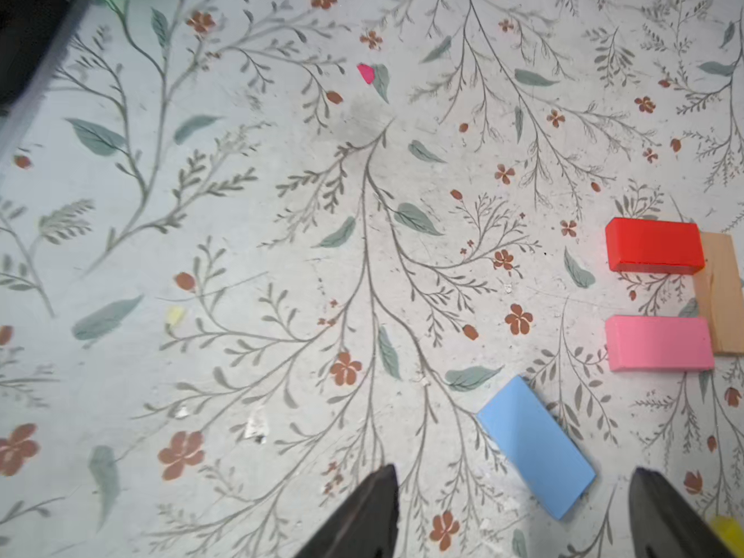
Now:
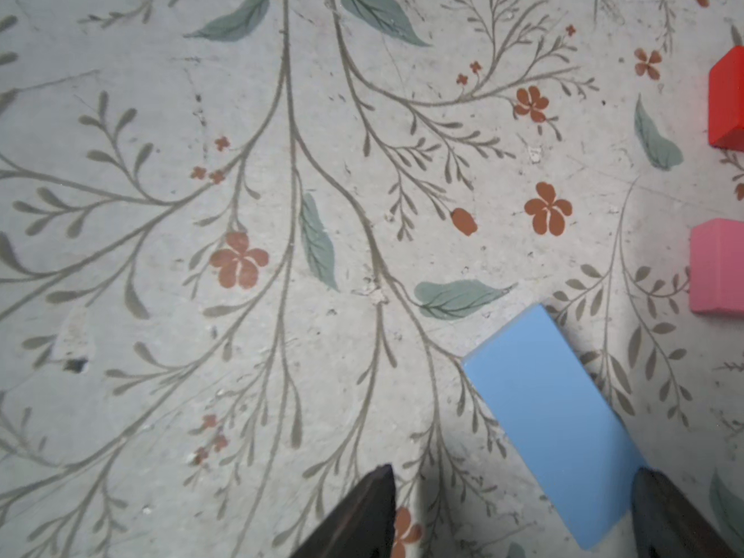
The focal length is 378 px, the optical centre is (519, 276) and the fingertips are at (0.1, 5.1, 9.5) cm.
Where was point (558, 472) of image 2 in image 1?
[540, 480]
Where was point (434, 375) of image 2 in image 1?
[460, 426]
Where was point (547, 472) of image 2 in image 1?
[534, 481]
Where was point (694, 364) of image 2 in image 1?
[616, 404]
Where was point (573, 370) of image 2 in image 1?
[543, 414]
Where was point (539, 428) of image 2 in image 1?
[527, 453]
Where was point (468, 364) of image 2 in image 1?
[479, 417]
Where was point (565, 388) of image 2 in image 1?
[539, 426]
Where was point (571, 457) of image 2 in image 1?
[547, 470]
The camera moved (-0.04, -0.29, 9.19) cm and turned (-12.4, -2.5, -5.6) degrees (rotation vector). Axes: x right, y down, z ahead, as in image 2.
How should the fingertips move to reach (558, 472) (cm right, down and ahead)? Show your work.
Same point in image 1: (540, 480)
Lens distortion: small, but non-square pixels can throw off triangulation
Depth by eye ≈ 10.4 cm
Right of the camera ≈ 1.1 cm
Down from the camera ≈ 5.0 cm
Offset = (right, down, depth) − fingertips = (1.1, 5.0, 10.4) − (0.1, 5.1, 9.5) = (1.0, -0.1, 0.9) cm
Between the fingers? maybe
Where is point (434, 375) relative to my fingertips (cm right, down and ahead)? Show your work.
Same point in image 1: (460, 426)
Lens distortion: small, but non-square pixels can throw off triangulation
Depth by eye ≈ 11.7 cm
Right of the camera ≈ -2.6 cm
Down from the camera ≈ 2.8 cm
Offset = (right, down, depth) − fingertips = (-2.6, 2.8, 11.7) − (0.1, 5.1, 9.5) = (-2.7, -2.3, 2.2) cm
Between the fingers? no
